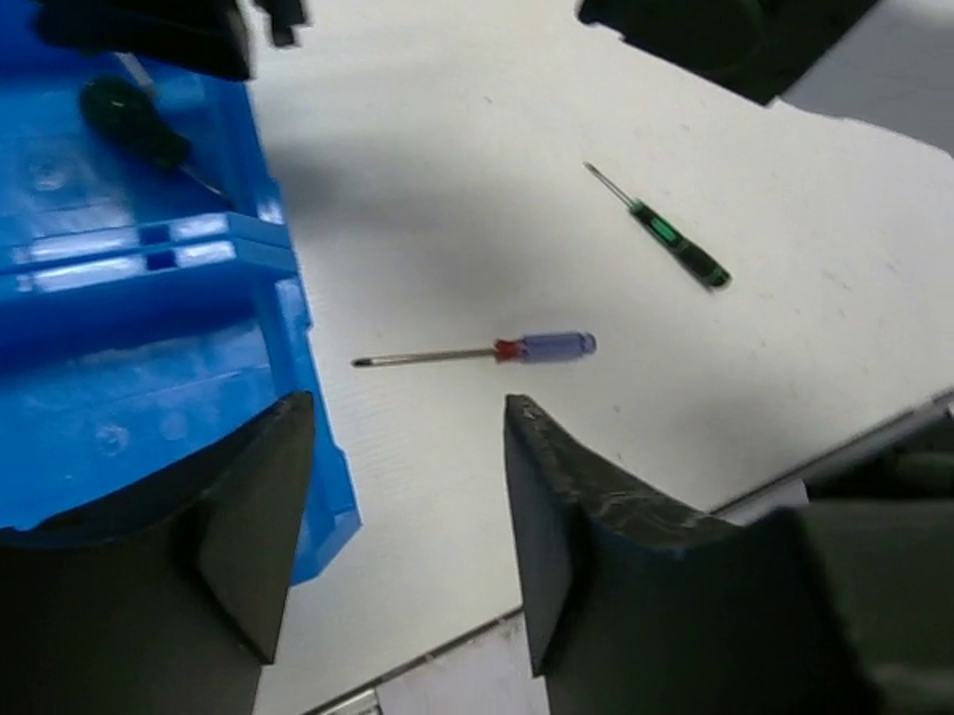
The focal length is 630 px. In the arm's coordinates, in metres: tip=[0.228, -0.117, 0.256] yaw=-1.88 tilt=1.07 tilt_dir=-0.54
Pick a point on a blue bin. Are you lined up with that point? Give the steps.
Blue bin: at (119, 319)
Going straight down, the gripper lands at: (269, 420)
Offset right in the image ≈ -0.083 m
Offset up in the image ≈ 0.053 m
Image right, in the arm's axes = (cos(yaw), sin(yaw)) = (cos(-1.88), sin(-1.88)) = (-0.304, -0.953)
Image up, in the arm's axes = (-sin(yaw), cos(yaw)) = (0.953, -0.304)
Move = offset right · image right + offset up · image up = -0.083 · (-0.304, -0.953) + 0.053 · (0.953, -0.304) = (0.076, 0.063) m
Target = tip + move = (0.228, -0.117) + (0.076, 0.063) = (0.304, -0.054) m
Distance to move = √(0.076² + 0.063²) = 0.099 m
Lined up (within 0.02 m)? 0.099 ≥ 0.02, so no
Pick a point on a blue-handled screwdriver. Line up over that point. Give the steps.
Blue-handled screwdriver: at (540, 347)
Going straight down, the gripper lands at: (269, 420)
Offset right in the image ≈ 0.179 m
Offset up in the image ≈ 0.051 m
Image right, in the arm's axes = (cos(yaw), sin(yaw)) = (cos(-1.88), sin(-1.88)) = (-0.304, -0.953)
Image up, in the arm's axes = (-sin(yaw), cos(yaw)) = (0.953, -0.304)
Move = offset right · image right + offset up · image up = 0.179 · (-0.304, -0.953) + 0.051 · (0.953, -0.304) = (-0.006, -0.186) m
Target = tip + move = (0.228, -0.117) + (-0.006, -0.186) = (0.222, -0.303) m
Distance to move = √((-0.006)² + (-0.186)²) = 0.186 m
Lined up already (within 0.02 m)? 0.186 ≥ 0.02, so no
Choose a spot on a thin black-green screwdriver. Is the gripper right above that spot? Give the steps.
Thin black-green screwdriver: at (709, 274)
Going straight down, the gripper lands at: (269, 420)
Offset right in the image ≈ 0.327 m
Offset up in the image ≈ 0.114 m
Image right, in the arm's axes = (cos(yaw), sin(yaw)) = (cos(-1.88), sin(-1.88)) = (-0.304, -0.953)
Image up, in the arm's axes = (-sin(yaw), cos(yaw)) = (0.953, -0.304)
Move = offset right · image right + offset up · image up = 0.327 · (-0.304, -0.953) + 0.114 · (0.953, -0.304) = (0.009, -0.346) m
Target = tip + move = (0.228, -0.117) + (0.009, -0.346) = (0.237, -0.463) m
Distance to move = √(0.009² + (-0.346)²) = 0.346 m
Lined up (within 0.02 m)? 0.346 ≥ 0.02, so no
